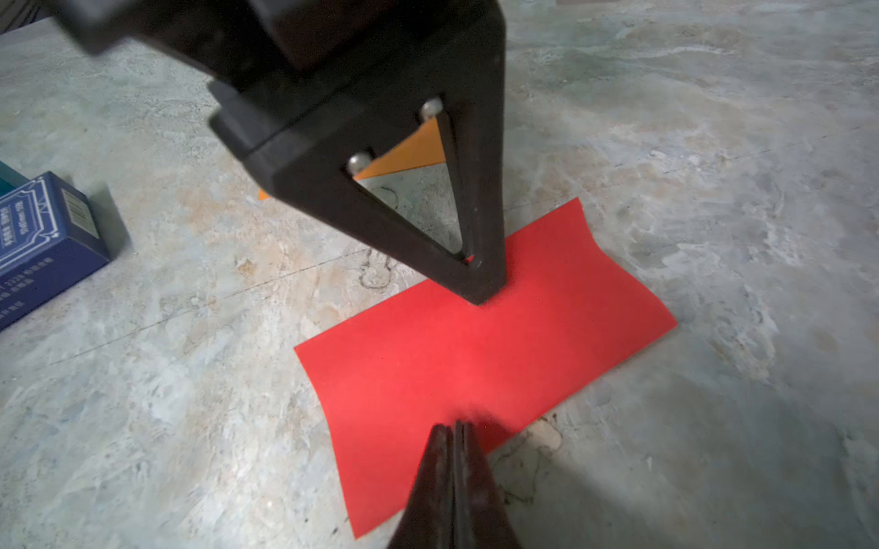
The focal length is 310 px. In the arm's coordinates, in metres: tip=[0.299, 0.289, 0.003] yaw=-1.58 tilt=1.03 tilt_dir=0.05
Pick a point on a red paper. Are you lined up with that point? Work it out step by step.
Red paper: pixel (475, 367)
Spot straight below the gripper: (450, 447)
Gap right in the picture ≈ 0.009 m
Gap up in the picture ≈ 0.023 m
Picture right, in the arm's axes = (cos(yaw), sin(yaw)) = (cos(-1.58), sin(-1.58)) = (-0.009, -1.000)
Picture up, in the arm's axes = (-sin(yaw), cos(yaw)) = (1.000, -0.009)
Move = gap right × picture right + gap up × picture up = 0.009 × (-0.009, -1.000) + 0.023 × (1.000, -0.009) = (0.023, -0.009) m
Goal = tip + move = (0.299, 0.289) + (0.023, -0.009) = (0.322, 0.280) m
Length of the move = √(0.023² + (-0.009)²) = 0.025 m
Lined up (within 0.02 m)? 0.025 ≥ 0.02, so no
